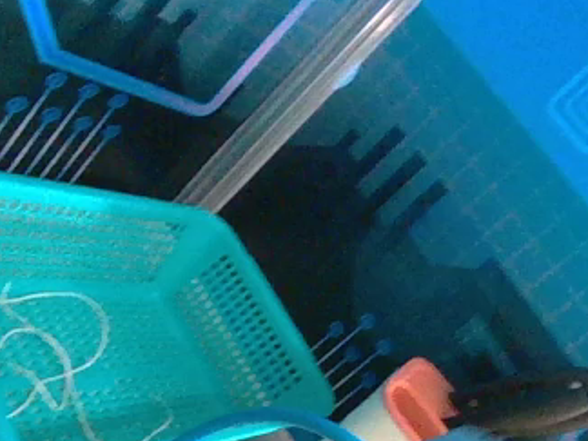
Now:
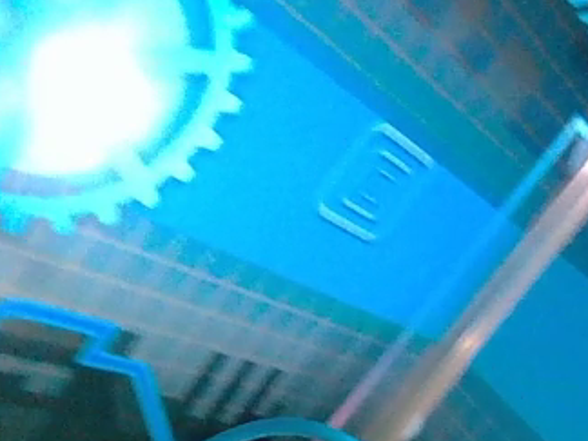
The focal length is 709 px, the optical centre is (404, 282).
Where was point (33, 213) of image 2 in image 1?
out of view
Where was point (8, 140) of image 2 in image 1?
out of view
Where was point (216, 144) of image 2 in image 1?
out of view
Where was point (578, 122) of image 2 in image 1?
out of view
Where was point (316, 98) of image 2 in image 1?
out of view
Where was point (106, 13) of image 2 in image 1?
out of view
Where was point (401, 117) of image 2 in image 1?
out of view
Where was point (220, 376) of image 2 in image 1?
out of view
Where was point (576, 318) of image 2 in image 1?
out of view
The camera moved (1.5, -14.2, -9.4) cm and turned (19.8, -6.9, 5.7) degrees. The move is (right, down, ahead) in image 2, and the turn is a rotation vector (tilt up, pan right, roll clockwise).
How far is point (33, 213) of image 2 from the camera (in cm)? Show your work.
In image 1: out of view, so can't triangulate
Estimated depth: about 54.5 cm
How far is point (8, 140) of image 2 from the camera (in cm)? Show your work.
In image 1: out of view, so can't triangulate
Estimated depth: about 50.5 cm
